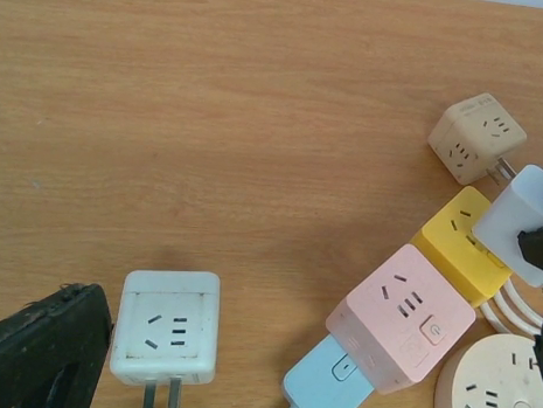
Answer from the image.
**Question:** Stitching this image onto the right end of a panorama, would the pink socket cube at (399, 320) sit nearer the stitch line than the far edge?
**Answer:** no

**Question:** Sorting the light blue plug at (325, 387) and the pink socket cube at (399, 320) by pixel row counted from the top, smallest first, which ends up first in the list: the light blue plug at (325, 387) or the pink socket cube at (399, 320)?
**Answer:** the pink socket cube

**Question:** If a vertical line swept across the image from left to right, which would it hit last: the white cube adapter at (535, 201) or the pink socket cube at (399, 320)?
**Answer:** the white cube adapter

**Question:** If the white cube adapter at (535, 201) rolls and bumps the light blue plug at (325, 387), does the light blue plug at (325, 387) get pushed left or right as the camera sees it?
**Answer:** left

